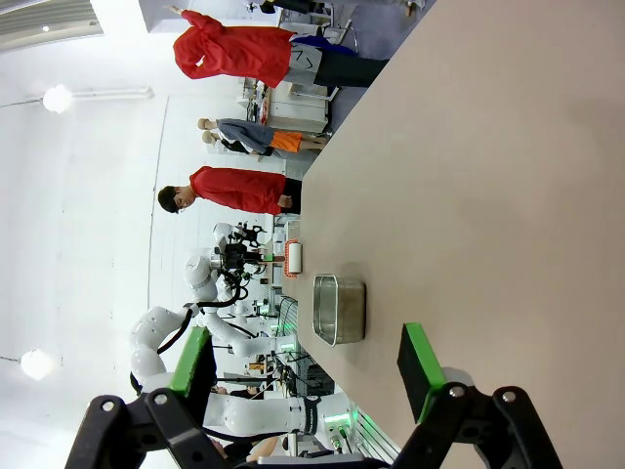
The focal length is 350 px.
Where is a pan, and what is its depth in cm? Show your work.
Position in the image: (339, 311)
Edges: (339, 277), (339, 344)
Apparent size = 344 − 277 = 67 px
Actual size ≈ 11.4 cm
Distance = focal length × actual size ÷ apparent size = 350 × 11.4 ÷ 67 = 59.6 cm
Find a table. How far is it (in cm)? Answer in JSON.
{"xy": [489, 176], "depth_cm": 30.5}
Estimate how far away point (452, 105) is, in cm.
36.3
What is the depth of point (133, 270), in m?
4.216
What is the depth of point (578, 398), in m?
0.181
